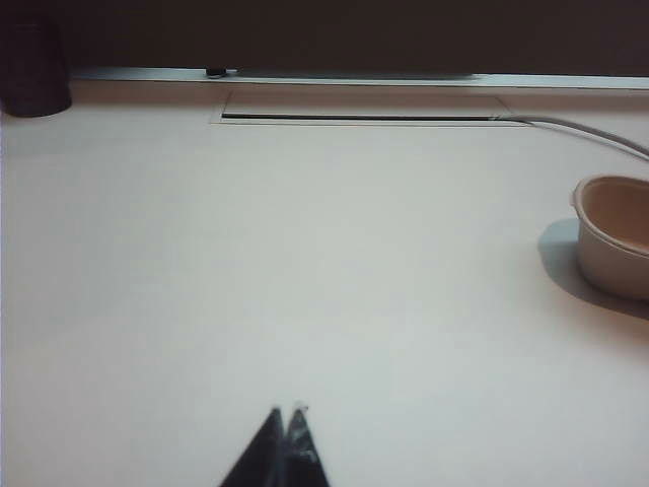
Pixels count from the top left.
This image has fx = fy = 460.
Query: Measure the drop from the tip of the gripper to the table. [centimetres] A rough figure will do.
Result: I'd estimate 12 cm.
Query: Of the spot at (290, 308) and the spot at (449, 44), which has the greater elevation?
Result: The spot at (449, 44) is higher.
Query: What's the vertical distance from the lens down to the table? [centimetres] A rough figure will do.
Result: The camera is at 21 cm.
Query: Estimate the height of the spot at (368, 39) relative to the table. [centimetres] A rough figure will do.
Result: It's 6 cm up.
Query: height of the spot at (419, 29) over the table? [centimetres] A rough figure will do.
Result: Its height is 8 cm.
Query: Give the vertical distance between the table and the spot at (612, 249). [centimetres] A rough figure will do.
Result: It's 4 cm up.
